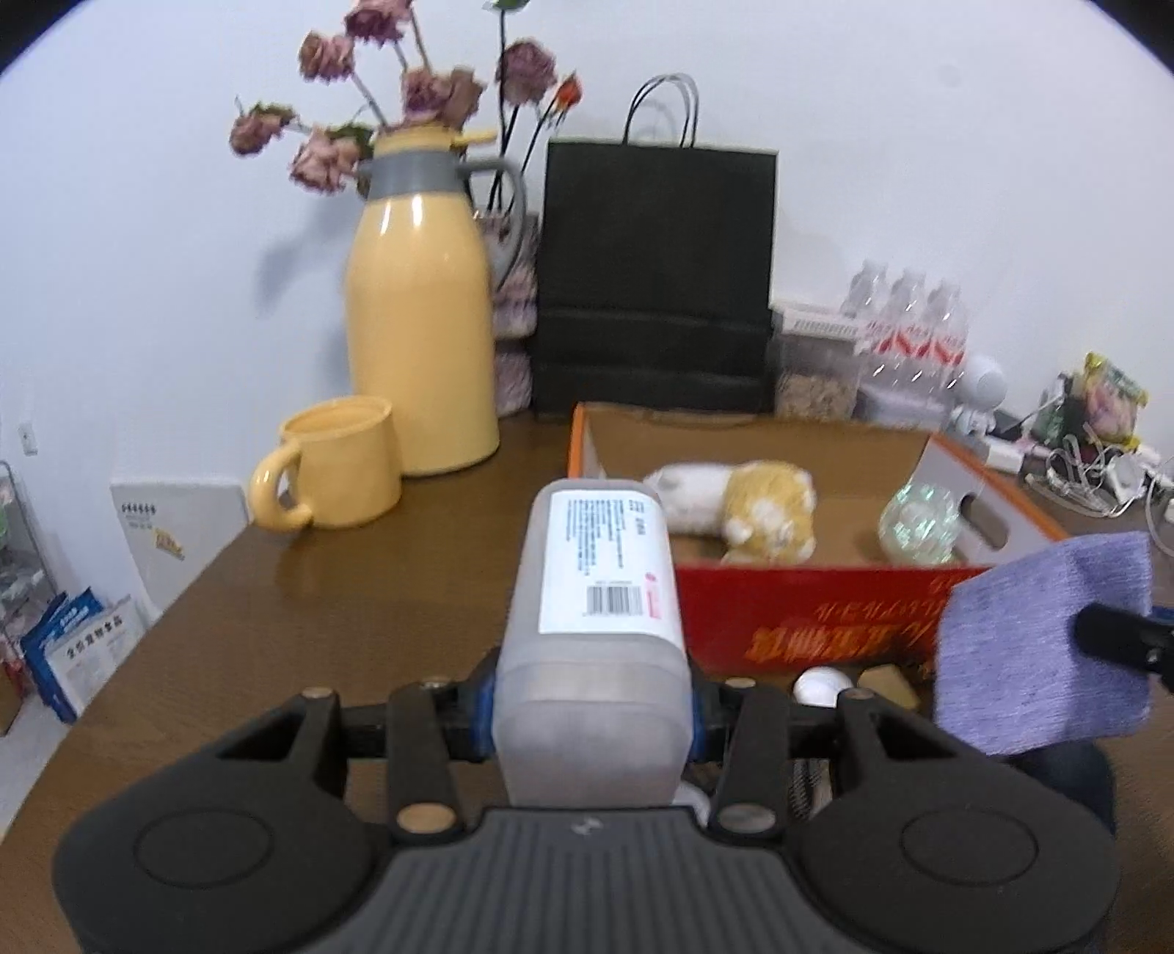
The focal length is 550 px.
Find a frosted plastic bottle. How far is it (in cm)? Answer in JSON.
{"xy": [593, 693], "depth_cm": 10.1}
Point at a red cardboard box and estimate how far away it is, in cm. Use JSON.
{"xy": [841, 607], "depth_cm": 24.1}
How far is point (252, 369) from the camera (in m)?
0.718
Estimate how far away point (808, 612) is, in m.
0.242
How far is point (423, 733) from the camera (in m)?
0.084
